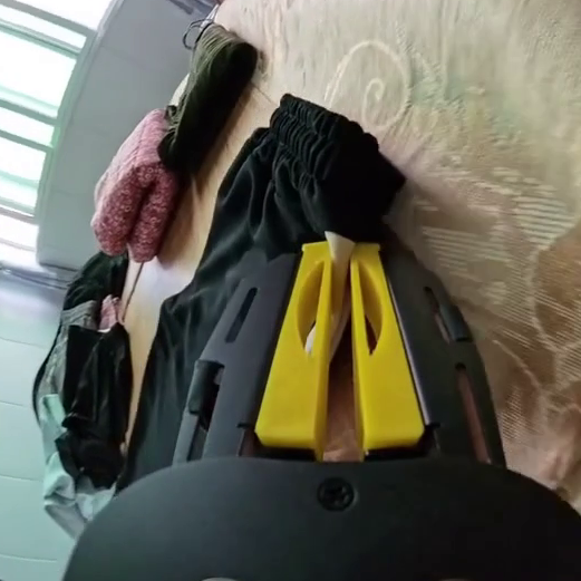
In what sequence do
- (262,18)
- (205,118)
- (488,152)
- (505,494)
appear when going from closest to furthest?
(505,494) → (488,152) → (262,18) → (205,118)

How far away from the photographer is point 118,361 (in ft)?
2.33

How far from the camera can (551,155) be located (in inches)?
2.95

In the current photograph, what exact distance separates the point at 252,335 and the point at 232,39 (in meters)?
0.54

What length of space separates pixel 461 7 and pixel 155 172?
54.9cm

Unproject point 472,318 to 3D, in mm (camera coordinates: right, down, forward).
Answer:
(76, 13, 117)

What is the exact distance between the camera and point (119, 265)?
3.133ft

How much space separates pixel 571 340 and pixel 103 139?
2.19m

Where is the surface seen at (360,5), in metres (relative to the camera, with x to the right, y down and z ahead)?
(0.037, -0.176, 0.138)

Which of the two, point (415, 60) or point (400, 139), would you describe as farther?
point (400, 139)

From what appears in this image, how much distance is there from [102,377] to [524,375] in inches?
34.82

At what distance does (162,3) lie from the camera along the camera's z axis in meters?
1.17

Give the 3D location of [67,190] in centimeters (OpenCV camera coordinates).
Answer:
(-151.7, -60.9, 174.5)

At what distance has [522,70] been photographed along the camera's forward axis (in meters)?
0.07

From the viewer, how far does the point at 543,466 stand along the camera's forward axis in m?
0.09

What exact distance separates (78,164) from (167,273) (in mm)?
1753

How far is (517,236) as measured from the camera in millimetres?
97

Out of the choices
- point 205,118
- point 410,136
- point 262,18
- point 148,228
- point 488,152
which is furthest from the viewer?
point 148,228

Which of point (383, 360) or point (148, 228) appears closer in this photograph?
point (383, 360)

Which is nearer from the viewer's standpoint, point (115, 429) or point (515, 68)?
point (515, 68)

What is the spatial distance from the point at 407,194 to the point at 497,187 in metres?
0.05

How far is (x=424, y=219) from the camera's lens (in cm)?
13.7

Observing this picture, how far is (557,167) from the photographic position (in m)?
0.07
